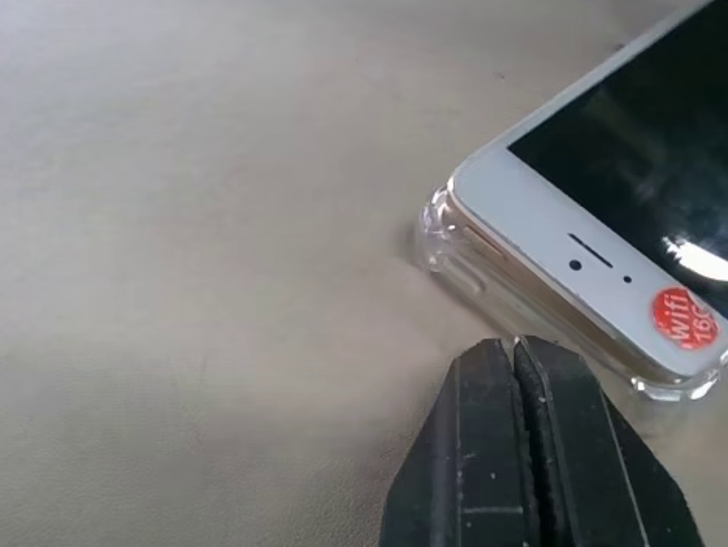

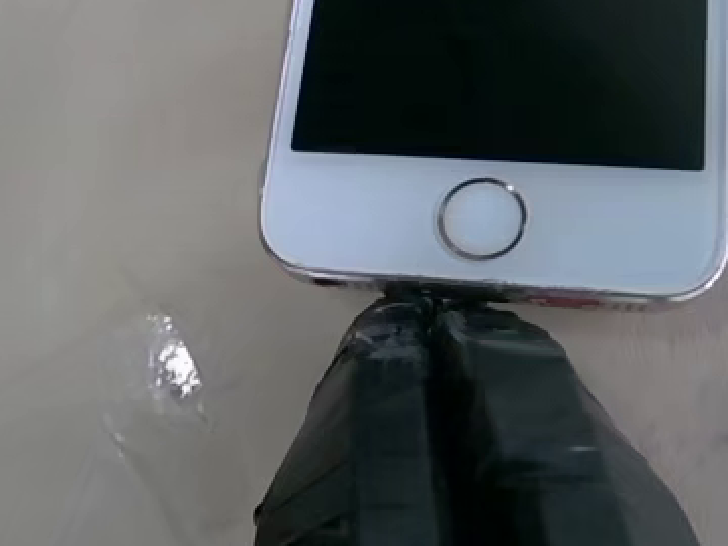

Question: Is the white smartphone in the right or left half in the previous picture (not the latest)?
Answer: right

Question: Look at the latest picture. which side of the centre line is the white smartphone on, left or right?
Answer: right

